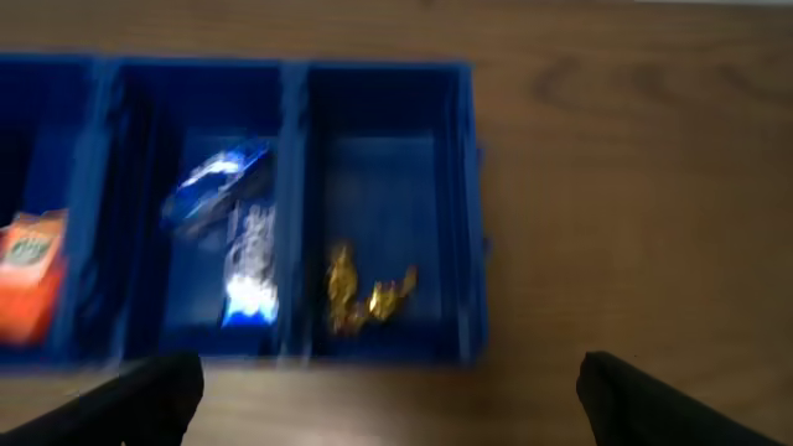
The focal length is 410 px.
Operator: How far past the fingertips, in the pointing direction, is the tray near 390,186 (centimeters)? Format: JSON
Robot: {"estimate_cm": 19.2}
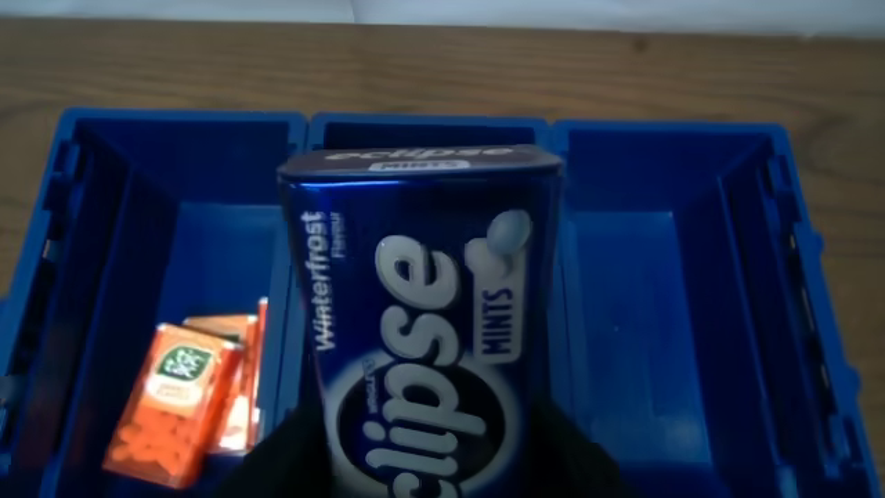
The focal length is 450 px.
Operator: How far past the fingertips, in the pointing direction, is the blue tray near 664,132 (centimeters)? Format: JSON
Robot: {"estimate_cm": 12.0}
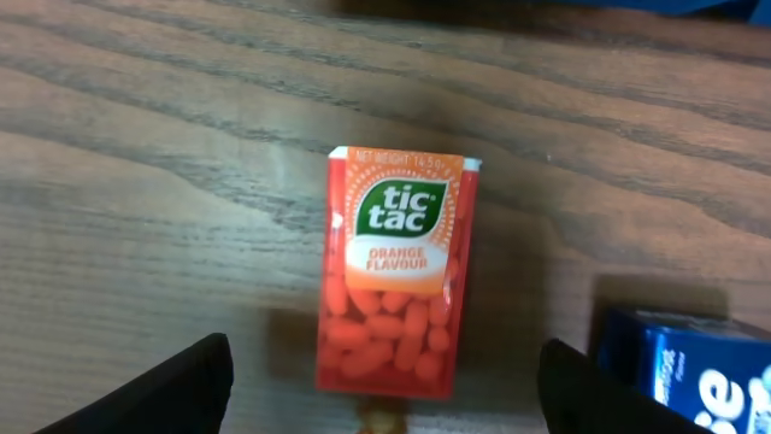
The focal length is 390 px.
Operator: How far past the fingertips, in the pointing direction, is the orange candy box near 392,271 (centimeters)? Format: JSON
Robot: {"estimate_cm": 1.2}
